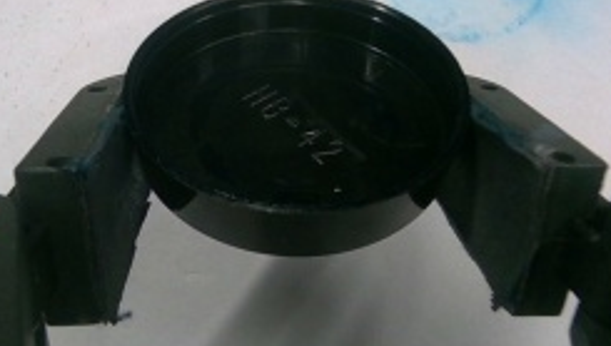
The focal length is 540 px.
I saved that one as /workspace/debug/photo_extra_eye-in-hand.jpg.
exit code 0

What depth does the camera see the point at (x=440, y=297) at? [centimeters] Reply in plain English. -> The depth of the point at (x=440, y=297) is 12.9 cm.
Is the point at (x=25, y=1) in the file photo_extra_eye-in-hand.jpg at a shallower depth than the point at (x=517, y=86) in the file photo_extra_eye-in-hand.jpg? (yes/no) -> No.
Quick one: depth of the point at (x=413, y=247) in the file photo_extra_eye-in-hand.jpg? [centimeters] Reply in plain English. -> In camera coordinates, the point at (x=413, y=247) in the file photo_extra_eye-in-hand.jpg has a depth of 13.5 cm.
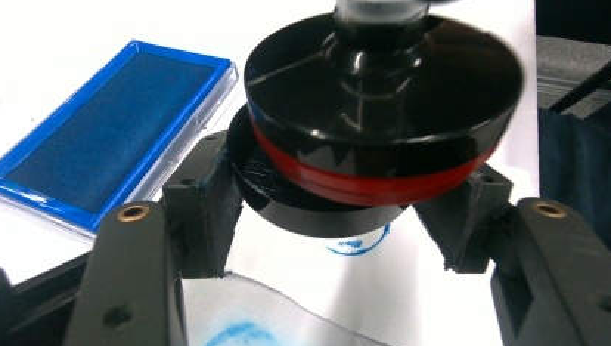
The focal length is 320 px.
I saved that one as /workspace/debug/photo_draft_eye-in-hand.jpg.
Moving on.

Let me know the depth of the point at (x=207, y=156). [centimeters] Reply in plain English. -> The point at (x=207, y=156) is at a depth of 8.4 cm.
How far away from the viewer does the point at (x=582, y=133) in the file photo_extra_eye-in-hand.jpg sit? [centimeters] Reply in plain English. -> Seen from the camera, the point at (x=582, y=133) in the file photo_extra_eye-in-hand.jpg lies at a depth of 14.5 cm.
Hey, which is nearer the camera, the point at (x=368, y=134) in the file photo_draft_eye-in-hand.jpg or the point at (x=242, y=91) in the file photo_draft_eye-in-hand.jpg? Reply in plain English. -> Of the point at (x=242, y=91) in the file photo_draft_eye-in-hand.jpg and the point at (x=368, y=134) in the file photo_draft_eye-in-hand.jpg, the one nearer the lens is the point at (x=368, y=134) in the file photo_draft_eye-in-hand.jpg.
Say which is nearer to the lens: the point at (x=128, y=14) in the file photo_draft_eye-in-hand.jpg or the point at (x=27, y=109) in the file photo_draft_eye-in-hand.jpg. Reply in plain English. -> Comparing the point at (x=128, y=14) in the file photo_draft_eye-in-hand.jpg and the point at (x=27, y=109) in the file photo_draft_eye-in-hand.jpg, the smaller distance from the camera belongs to the point at (x=27, y=109) in the file photo_draft_eye-in-hand.jpg.
